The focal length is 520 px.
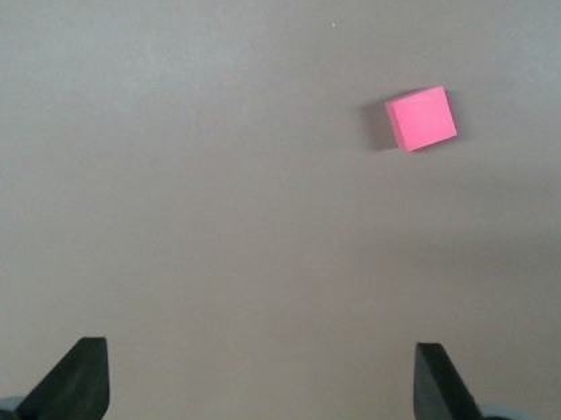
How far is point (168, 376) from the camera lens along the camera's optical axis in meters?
0.73

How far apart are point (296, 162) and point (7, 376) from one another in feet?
1.65

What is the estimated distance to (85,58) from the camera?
2.132 feet

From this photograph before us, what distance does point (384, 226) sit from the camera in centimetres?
66.8

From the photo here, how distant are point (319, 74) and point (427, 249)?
262 millimetres

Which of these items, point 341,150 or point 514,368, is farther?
point 514,368

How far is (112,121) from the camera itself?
0.66 meters

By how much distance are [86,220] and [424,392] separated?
0.62m

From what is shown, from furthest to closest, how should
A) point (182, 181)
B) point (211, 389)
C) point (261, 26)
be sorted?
point (211, 389), point (182, 181), point (261, 26)

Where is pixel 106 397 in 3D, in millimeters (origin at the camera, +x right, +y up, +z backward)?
(-55, -60, -172)

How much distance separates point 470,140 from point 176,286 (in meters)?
0.42

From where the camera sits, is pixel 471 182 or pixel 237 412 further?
pixel 237 412

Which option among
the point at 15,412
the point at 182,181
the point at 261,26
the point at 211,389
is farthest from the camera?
the point at 211,389

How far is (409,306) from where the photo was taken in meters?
0.69

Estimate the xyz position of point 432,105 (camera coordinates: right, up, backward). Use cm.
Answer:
(17.1, 11.7, -57.5)

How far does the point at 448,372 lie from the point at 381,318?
0.57m

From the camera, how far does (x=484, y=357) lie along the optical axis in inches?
27.32

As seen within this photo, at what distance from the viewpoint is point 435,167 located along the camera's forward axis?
64.8cm

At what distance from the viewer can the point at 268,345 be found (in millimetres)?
711

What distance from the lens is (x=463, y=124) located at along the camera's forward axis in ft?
2.08

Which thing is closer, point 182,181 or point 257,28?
point 257,28

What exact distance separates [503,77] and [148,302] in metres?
0.54

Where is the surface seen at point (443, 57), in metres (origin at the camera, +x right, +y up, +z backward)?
(0.199, 0.187, -0.620)
